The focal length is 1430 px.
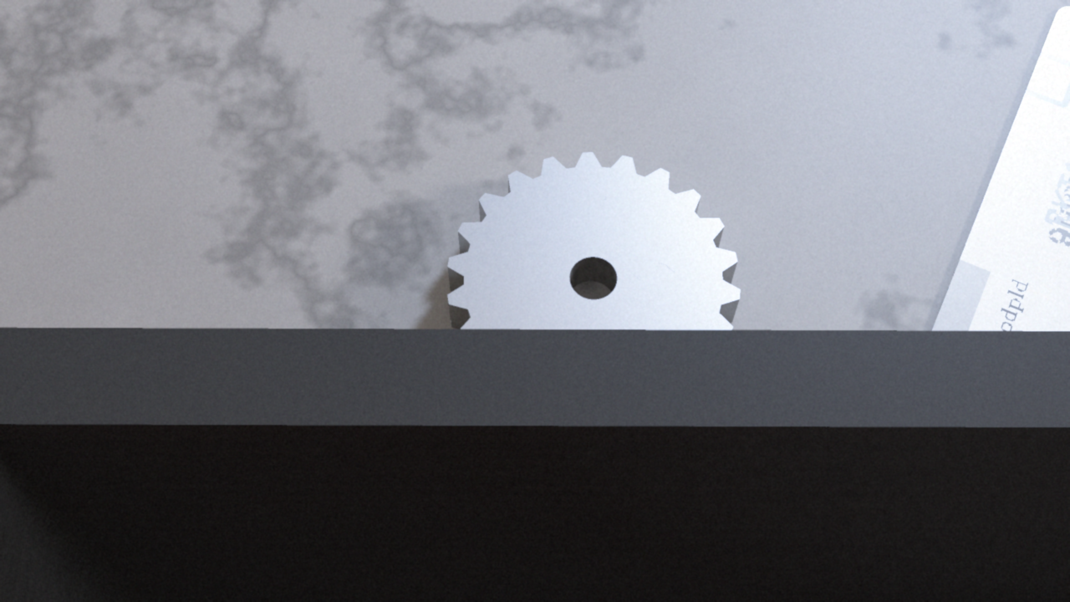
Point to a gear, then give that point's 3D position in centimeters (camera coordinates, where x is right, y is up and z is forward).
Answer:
(593, 243), at (1.0, 1.0, 25.4)

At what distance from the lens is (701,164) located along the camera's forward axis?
0.895ft

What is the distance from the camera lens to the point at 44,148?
0.274 m

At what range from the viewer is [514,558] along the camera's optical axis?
0.160 meters

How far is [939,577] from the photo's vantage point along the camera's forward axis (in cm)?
16.7

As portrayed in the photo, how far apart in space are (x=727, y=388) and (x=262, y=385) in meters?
0.040

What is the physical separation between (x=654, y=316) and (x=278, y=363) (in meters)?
0.131

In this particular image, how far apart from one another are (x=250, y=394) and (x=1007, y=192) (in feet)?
0.615

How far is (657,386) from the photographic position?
4.87 inches

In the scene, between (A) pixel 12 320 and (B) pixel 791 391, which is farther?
(A) pixel 12 320

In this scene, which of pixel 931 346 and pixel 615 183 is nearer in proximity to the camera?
pixel 931 346

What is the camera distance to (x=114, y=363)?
0.124 meters

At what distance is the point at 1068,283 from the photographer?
26.1 cm

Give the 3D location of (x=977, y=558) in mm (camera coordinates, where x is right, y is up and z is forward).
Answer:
(50, -29, 160)

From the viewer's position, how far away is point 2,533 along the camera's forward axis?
12.9cm

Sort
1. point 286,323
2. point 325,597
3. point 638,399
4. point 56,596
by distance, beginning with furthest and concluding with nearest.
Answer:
1. point 286,323
2. point 325,597
3. point 56,596
4. point 638,399

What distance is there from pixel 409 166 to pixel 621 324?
5.5 centimetres

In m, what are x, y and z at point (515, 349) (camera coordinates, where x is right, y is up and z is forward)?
(-0.002, -0.004, 0.125)
